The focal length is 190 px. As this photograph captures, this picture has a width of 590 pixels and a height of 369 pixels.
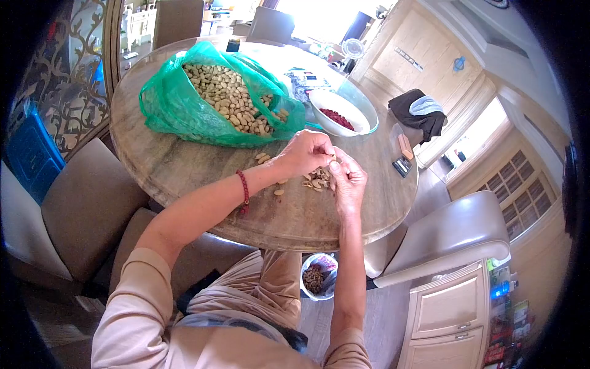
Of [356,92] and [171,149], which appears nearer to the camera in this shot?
[171,149]

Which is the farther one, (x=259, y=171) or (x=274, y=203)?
(x=274, y=203)

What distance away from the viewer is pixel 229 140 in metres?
0.359

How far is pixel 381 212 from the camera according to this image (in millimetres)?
465

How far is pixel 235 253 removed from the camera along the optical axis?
0.580m

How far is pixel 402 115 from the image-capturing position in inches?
45.35

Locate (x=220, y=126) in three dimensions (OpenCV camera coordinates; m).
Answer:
(-0.131, -0.120, 0.331)

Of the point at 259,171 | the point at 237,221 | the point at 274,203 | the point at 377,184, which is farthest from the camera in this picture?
the point at 377,184

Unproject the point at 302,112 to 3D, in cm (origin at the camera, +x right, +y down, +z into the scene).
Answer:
(3.2, -18.7, 43.0)

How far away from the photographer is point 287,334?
387 millimetres

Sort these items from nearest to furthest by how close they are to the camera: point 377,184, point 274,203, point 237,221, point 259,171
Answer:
1. point 259,171
2. point 237,221
3. point 274,203
4. point 377,184

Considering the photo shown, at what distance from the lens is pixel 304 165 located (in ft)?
0.965

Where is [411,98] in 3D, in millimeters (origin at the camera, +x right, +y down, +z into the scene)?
(935, -692, 1097)

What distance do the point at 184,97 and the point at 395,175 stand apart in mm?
672

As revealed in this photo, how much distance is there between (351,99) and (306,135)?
2.137ft

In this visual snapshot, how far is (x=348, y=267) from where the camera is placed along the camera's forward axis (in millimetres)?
338

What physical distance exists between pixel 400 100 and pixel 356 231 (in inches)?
54.32

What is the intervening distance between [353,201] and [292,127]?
0.232 metres

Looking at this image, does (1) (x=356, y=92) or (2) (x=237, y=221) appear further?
(1) (x=356, y=92)

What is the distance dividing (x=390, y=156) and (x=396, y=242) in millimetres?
467

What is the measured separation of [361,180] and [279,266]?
13.04 inches

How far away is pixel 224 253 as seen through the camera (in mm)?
559

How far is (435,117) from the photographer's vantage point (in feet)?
3.003
